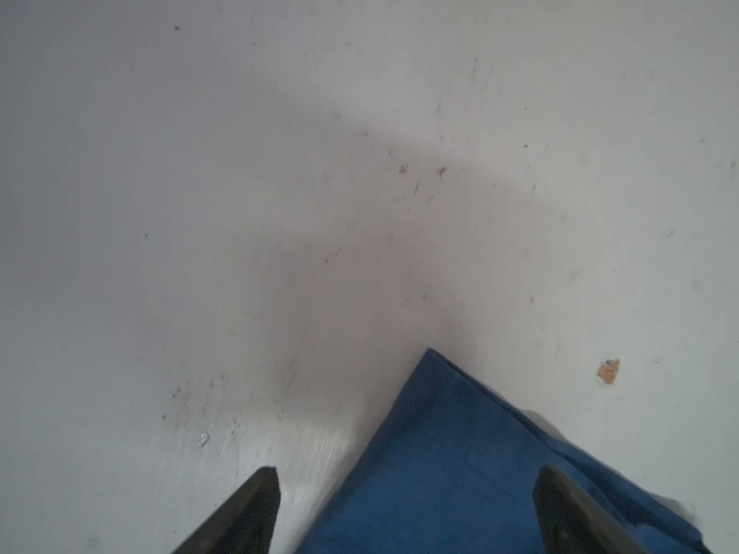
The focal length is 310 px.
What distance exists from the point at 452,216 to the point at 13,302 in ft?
0.583

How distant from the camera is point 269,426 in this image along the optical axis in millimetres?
130

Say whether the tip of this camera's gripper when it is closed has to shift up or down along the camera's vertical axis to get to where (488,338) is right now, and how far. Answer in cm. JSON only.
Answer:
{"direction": "up", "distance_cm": 2.9}

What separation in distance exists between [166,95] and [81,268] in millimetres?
72

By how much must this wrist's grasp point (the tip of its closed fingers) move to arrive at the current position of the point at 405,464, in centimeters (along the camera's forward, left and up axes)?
(3.7, -1.2, -2.1)

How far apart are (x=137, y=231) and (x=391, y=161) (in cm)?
10.5

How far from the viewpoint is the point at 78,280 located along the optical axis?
0.417 ft

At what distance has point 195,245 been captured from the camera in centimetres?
12.8

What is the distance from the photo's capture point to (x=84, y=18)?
0.410ft

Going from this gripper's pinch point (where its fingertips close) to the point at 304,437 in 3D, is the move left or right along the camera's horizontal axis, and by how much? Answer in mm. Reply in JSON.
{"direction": "left", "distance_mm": 31}

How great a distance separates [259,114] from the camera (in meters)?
0.127

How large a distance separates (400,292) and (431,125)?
2.60 inches

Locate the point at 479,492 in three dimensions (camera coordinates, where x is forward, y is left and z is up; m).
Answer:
(0.130, -0.048, -0.088)

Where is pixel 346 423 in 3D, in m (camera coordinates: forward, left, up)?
(0.131, 0.009, -0.059)

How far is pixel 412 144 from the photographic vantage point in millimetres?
130

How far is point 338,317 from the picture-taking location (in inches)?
5.13

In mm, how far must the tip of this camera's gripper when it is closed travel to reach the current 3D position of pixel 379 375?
41

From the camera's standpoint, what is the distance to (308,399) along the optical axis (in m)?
0.131

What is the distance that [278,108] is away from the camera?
0.128m

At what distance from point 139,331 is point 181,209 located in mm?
49

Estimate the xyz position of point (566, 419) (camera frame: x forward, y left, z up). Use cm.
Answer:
(13.5, -9.0, -6.1)

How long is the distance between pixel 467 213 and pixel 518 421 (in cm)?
8.8
